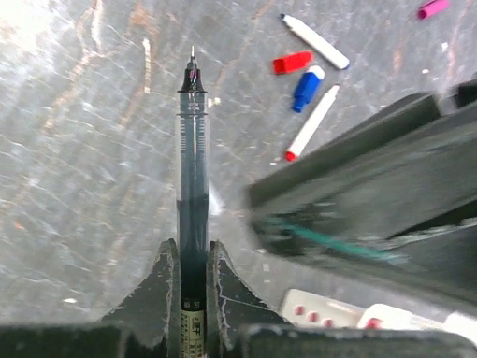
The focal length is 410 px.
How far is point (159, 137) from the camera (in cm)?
27.0
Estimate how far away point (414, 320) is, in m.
0.34
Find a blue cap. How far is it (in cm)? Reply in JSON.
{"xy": [311, 78], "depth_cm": 32.6}
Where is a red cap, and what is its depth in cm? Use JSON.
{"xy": [295, 62], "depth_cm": 31.1}
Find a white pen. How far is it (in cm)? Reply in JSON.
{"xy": [295, 24], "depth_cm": 31.5}
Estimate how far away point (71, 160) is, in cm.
24.0
